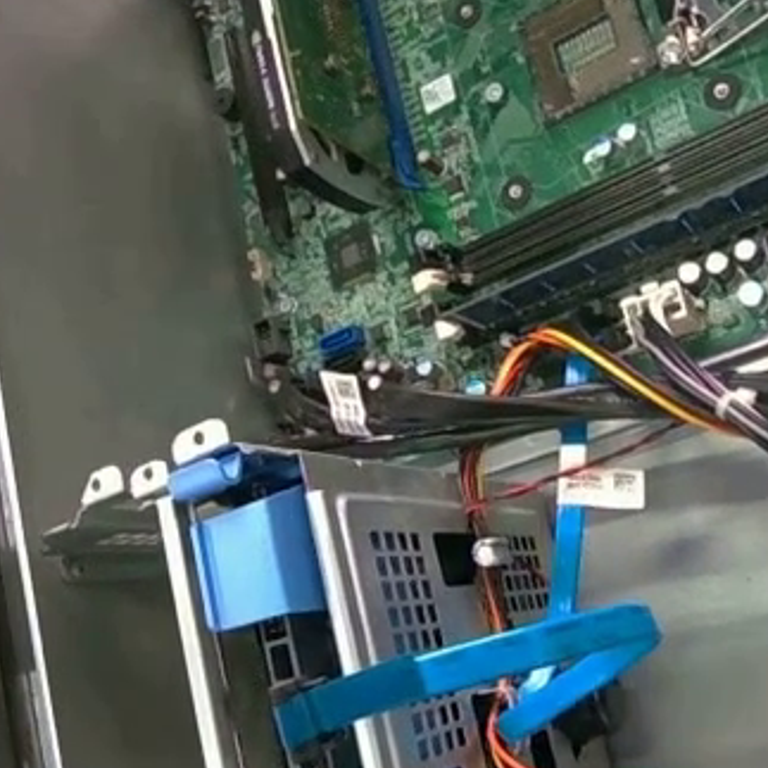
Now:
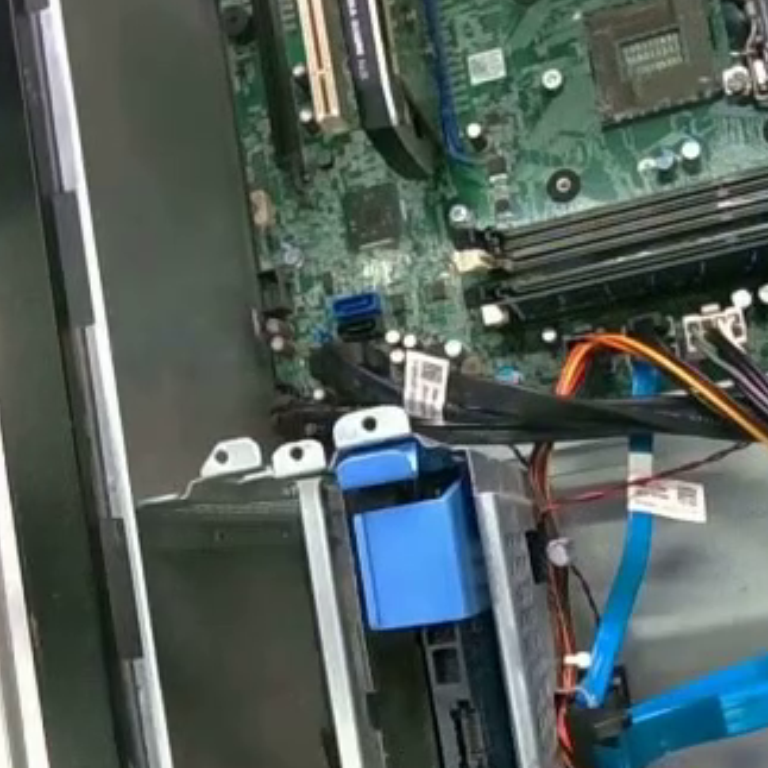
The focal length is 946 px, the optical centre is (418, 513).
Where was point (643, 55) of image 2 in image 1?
[577, 50]
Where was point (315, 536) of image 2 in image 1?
[172, 548]
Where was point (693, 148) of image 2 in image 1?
[628, 129]
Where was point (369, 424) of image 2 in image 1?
[199, 438]
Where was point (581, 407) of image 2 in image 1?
[498, 404]
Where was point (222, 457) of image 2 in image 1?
[96, 485]
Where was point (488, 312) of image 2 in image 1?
[440, 327]
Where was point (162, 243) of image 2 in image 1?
[124, 308]
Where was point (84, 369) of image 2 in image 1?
out of view
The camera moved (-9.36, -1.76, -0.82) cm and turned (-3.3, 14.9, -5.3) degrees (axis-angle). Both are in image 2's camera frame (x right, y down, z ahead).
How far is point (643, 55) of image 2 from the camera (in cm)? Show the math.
Same point in image 1: (577, 50)
Lens distortion: small
With the camera's turn undone = (577, 50) rotated by (3.3, -14.9, 5.3) degrees = (376, -6)
Parallax in x = 376 - 643 = -267 px
Pixels from centre = 376 - 418 = -42 px
Depth = (focal length * move right - pixels from centre * move ahead) / parallax = (946 * (-9.36) - (-42) * (-0.82)) / (-267) = (-8854.56 - 34.44) / (-267) = -8889 / (-267) = 33.3 cm
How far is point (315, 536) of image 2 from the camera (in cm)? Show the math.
Same point in image 1: (172, 548)
Lens distortion: small
With the camera's turn undone = (172, 548) rotated by (3.3, -14.9, 5.3) degrees = (-116, 456)
Parallax in x = -116 - 315 = -431 px
Pixels from centre = -116 - 418 = -534 px
Depth = (focal length * move right - pixels from centre * move ahead) / parallax = (946 * (-9.36) - (-534) * (-0.82)) / (-431) = (-8854.56 - 437.88) / (-431) = -9292.44 / (-431) = 21.6 cm
